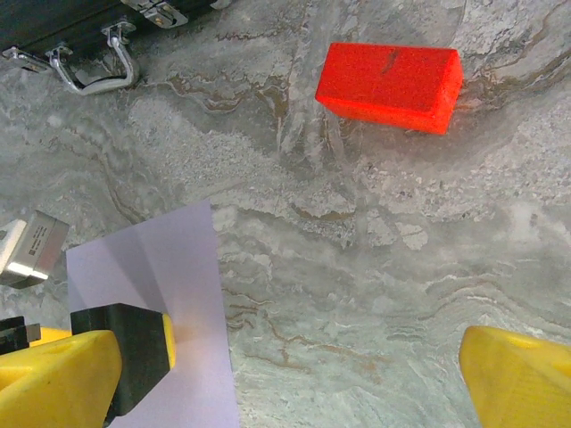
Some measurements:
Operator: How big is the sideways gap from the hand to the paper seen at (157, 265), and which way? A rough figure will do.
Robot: Taken left-right from the claw, the paper seen at (157, 265) is located 0.10 m to the left.
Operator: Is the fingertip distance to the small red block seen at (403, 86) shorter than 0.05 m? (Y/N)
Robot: N.
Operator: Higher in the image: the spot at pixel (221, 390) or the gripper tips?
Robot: In the image, the gripper tips appear higher than the spot at pixel (221, 390).
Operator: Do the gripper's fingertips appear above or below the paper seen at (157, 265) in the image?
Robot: In the image, the gripper's fingertips are below the paper seen at (157, 265).
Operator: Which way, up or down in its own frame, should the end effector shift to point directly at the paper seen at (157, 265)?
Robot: In gripper coordinates, the vertical direction toward the paper seen at (157, 265) is down.
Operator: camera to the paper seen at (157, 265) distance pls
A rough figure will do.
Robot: The paper seen at (157, 265) appears at a camera distance of 0.27 m.
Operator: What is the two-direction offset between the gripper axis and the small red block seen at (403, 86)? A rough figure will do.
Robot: To line the gripper up with the small red block seen at (403, 86) in its own frame, it should move 0.05 m to the right and 0.06 m up.
